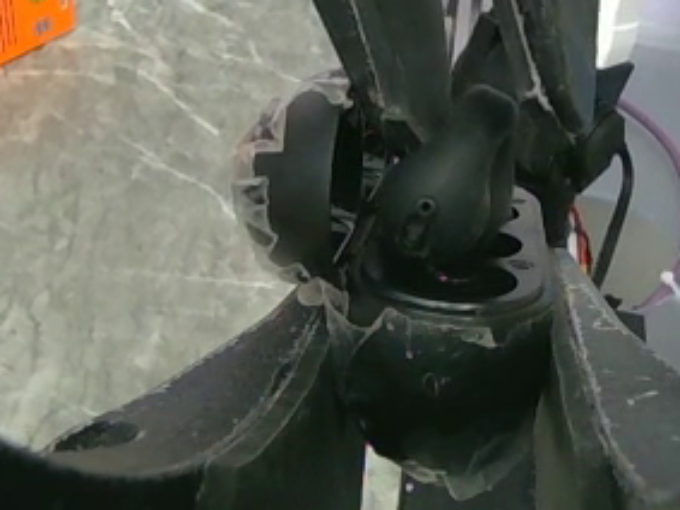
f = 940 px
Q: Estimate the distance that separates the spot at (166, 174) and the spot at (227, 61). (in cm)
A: A straight line from the spot at (166, 174) to the spot at (227, 61) would be 12.3 cm long.
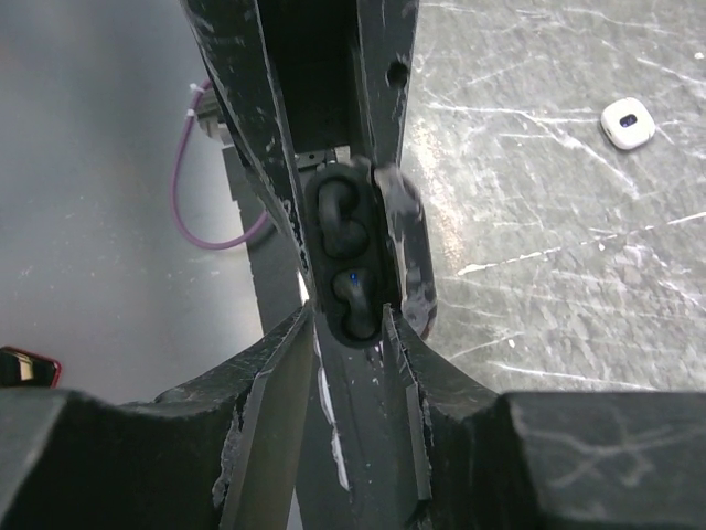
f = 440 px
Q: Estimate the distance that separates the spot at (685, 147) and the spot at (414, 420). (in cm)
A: A straight line from the spot at (685, 147) to the spot at (414, 420) would be 55.7 cm long.
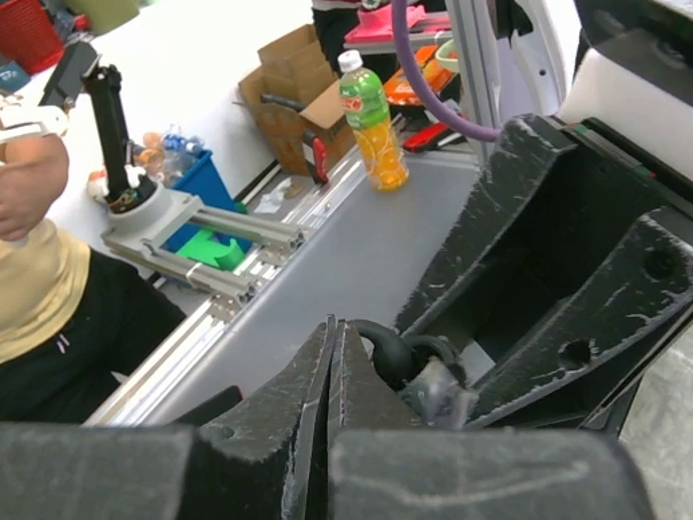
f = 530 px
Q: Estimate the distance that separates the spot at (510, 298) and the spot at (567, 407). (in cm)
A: A straight line from the spot at (510, 298) to the spot at (567, 407) would be 4.3 cm long.
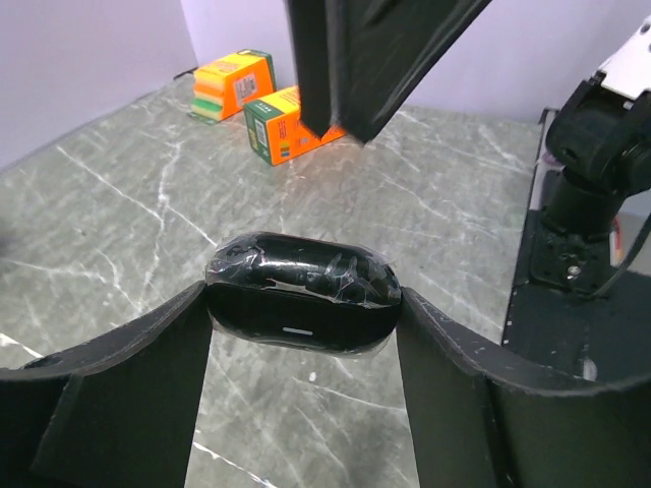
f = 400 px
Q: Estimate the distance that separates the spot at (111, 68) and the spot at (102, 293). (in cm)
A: A straight line from the spot at (111, 68) to the spot at (102, 293) would be 51.8 cm long.
